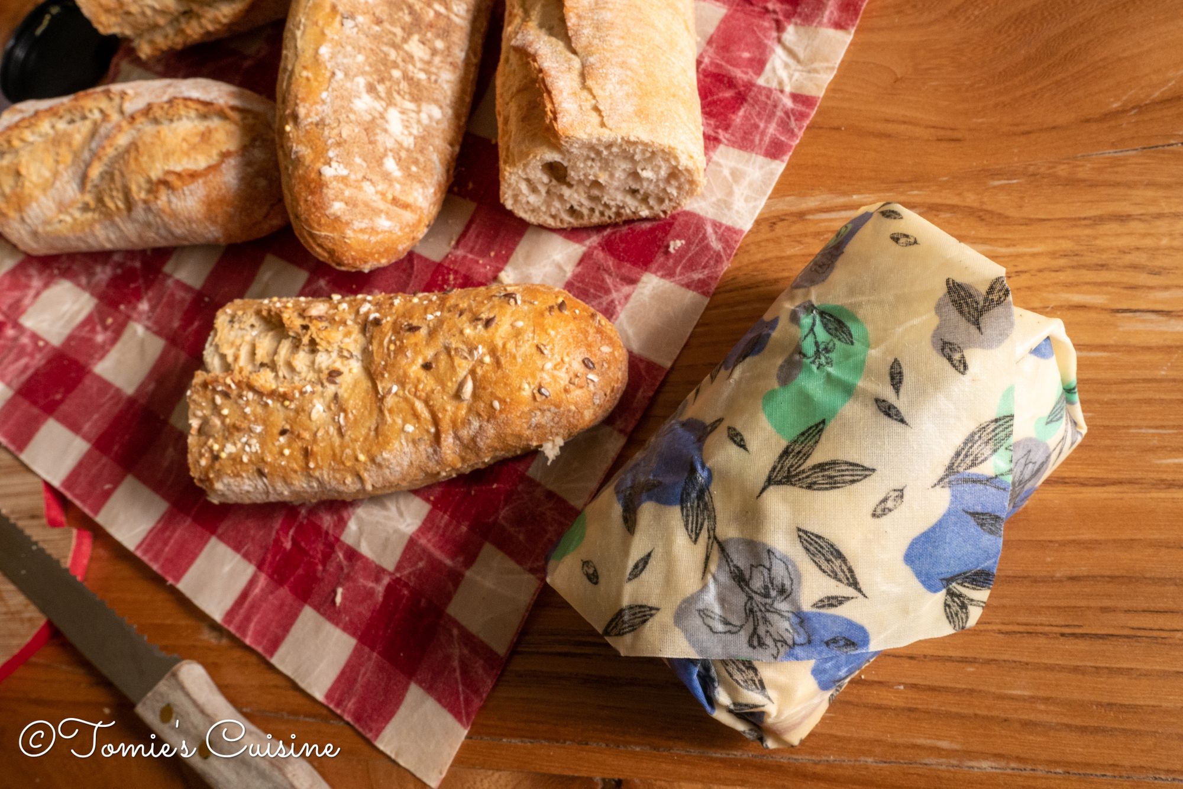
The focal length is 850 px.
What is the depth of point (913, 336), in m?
0.279
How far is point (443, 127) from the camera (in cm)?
40.3
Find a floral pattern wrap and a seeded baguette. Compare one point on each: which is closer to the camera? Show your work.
Floral pattern wrap: at (831, 478), depth ≈ 27.1 cm
Seeded baguette: at (394, 388), depth ≈ 34.8 cm
Comparison: 27.1 < 34.8
Answer: floral pattern wrap
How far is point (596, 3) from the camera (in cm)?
35.9
